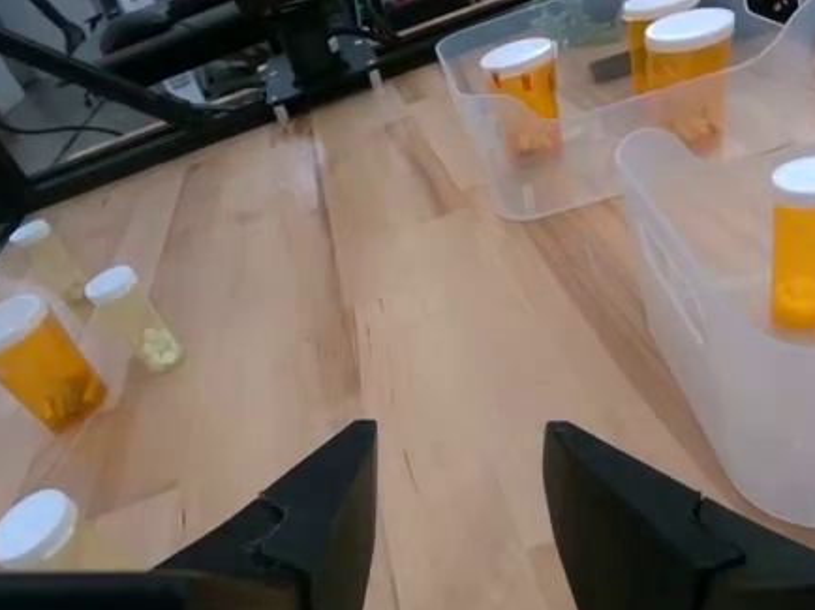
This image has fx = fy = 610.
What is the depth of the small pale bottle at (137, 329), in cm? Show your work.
Physical span ~ 6.5 cm
Opposite edges: (102, 272), (163, 371)
Apparent span = sqrt((163 - 102)**2 + (371 - 272)**2) = 116 px
Distance from the camera = focal length * physical span / apparent span = 610 * 6.5 / 116 = 34.2 cm
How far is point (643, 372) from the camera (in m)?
0.25
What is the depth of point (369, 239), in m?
0.40
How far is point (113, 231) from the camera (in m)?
0.56
